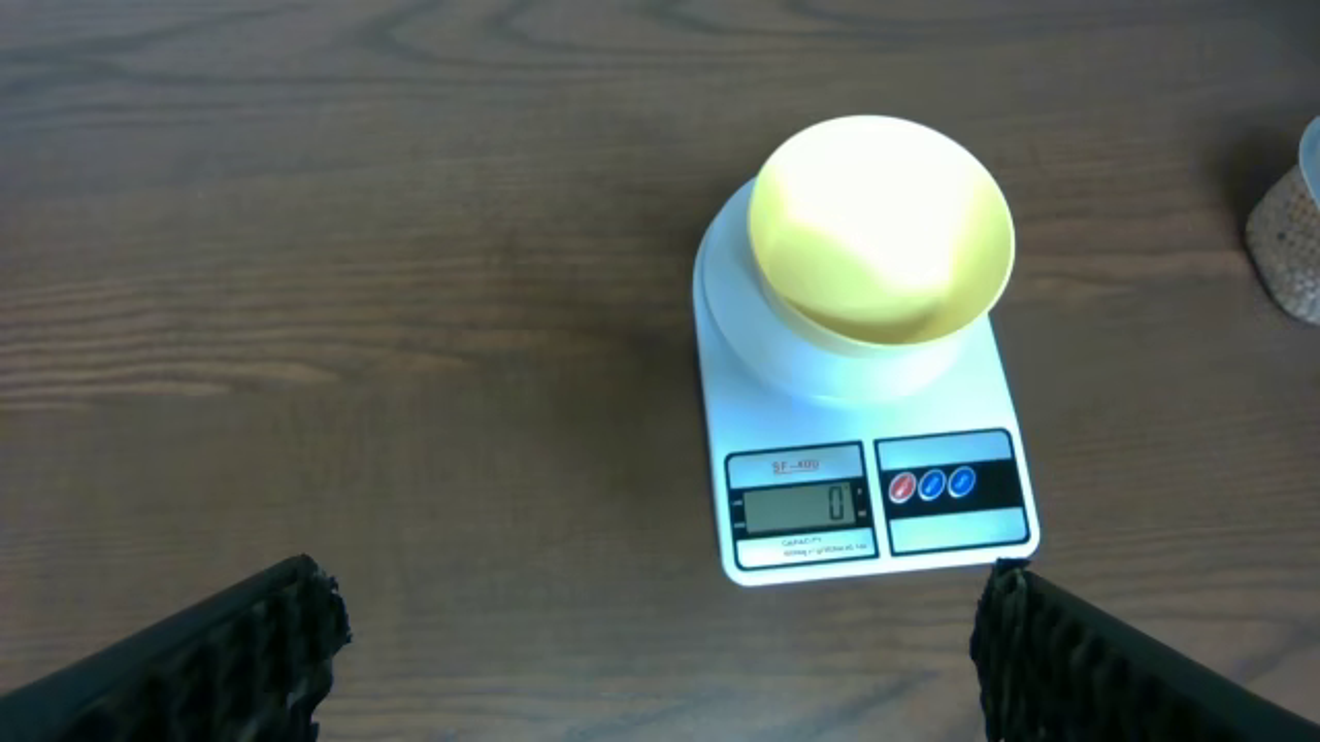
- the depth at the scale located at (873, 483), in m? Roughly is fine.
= 0.32
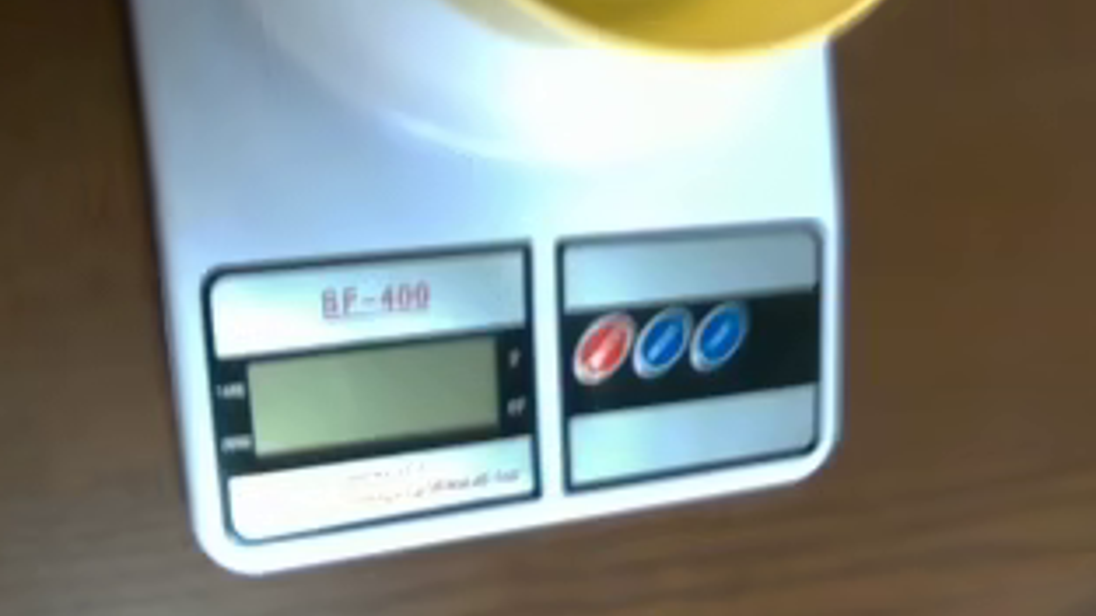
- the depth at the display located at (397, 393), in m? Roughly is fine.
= 0.23
